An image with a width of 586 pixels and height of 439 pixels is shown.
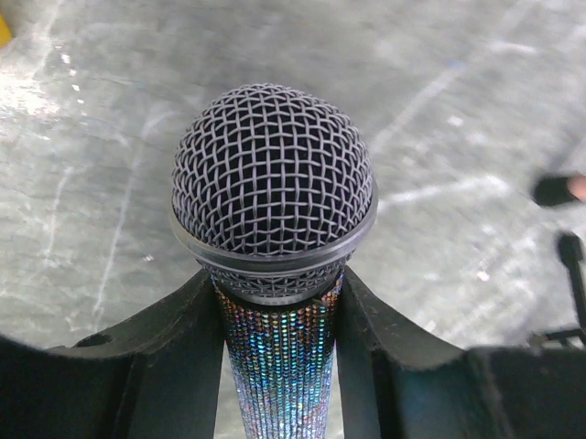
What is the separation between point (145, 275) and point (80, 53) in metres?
0.093

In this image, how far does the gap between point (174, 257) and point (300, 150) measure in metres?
0.115

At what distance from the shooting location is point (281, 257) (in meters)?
0.083

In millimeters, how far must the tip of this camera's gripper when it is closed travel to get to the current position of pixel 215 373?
50

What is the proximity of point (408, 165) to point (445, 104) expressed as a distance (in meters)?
0.032

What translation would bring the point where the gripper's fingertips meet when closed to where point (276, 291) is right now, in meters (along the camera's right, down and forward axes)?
(-0.001, -0.001, -0.056)

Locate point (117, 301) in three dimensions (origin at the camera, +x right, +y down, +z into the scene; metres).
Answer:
(-0.079, 0.037, 0.180)

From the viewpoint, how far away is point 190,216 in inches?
3.36

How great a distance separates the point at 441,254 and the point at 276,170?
0.621ft

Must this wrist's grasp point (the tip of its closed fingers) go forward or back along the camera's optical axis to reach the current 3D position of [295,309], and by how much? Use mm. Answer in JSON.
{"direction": "back", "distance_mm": 46}

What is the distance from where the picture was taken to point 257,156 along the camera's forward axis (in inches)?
3.15

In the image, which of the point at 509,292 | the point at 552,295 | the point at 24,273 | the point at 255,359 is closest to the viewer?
the point at 255,359

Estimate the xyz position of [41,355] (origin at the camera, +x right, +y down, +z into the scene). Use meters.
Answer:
(-0.026, 0.014, 0.041)

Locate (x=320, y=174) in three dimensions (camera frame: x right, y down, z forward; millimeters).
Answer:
(6, -9, 82)

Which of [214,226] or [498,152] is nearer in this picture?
[214,226]

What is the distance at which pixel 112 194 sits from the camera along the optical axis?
6.04 inches

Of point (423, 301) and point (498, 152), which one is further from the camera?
point (423, 301)

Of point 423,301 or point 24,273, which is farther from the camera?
point 423,301

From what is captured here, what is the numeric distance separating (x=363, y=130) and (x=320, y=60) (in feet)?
0.124

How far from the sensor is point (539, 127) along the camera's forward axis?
21.2 centimetres

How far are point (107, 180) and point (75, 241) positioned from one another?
0.099 ft

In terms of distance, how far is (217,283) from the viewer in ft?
0.351

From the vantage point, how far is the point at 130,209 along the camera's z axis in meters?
0.159

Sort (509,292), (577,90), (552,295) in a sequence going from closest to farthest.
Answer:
(577,90)
(509,292)
(552,295)

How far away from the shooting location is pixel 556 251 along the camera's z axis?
0.284 meters

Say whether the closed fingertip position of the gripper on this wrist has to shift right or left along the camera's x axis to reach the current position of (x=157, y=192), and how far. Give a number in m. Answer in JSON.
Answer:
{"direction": "left", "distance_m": 0.051}

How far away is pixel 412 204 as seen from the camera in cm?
21.0
